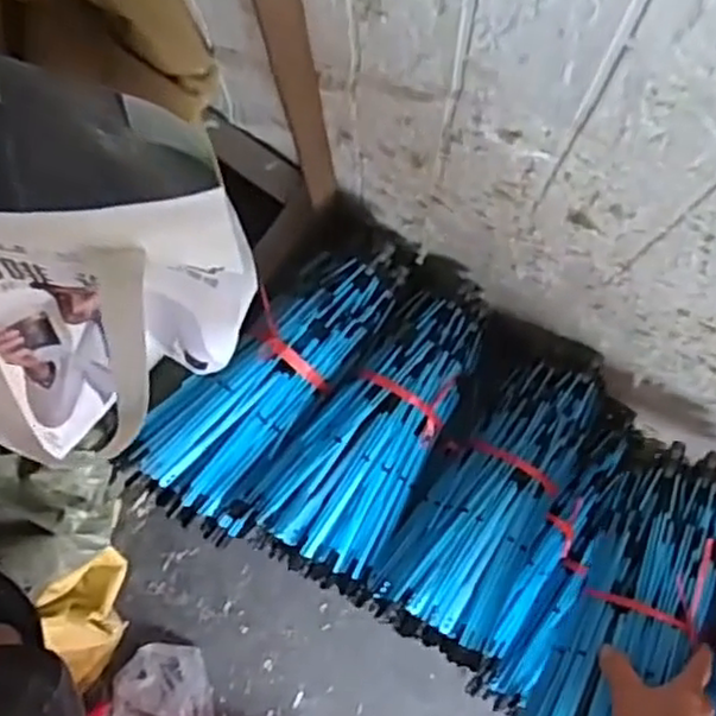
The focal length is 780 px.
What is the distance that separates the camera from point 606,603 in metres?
0.594

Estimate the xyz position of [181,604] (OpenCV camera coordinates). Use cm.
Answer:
(-19.2, 27.6, 88.1)

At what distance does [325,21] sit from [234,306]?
0.201m

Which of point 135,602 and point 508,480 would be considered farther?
point 135,602

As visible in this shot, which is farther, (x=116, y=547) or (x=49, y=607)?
(x=116, y=547)

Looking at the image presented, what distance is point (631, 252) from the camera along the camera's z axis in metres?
0.520

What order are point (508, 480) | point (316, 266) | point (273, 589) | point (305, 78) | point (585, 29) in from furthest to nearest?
point (273, 589) → point (316, 266) → point (508, 480) → point (305, 78) → point (585, 29)

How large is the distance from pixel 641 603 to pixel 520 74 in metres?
0.404

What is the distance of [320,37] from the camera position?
567mm

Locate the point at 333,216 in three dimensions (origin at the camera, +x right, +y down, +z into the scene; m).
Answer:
(-0.021, -0.142, 0.827)

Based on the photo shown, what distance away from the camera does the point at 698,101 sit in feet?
1.159

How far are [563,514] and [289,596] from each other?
1.064 feet

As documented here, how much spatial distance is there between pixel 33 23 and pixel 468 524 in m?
0.510

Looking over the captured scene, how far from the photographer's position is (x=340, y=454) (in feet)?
2.339

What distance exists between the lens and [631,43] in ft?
1.163

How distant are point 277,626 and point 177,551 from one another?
138 mm

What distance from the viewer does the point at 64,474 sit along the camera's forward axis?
0.732m

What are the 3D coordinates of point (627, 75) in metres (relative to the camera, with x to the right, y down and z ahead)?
(0.131, -0.136, 0.374)

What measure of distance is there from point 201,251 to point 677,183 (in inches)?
11.05

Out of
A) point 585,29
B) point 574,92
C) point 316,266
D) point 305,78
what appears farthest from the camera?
point 316,266

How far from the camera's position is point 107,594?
840 millimetres

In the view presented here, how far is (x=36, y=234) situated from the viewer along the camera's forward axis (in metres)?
0.472

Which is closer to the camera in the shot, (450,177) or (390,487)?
(450,177)
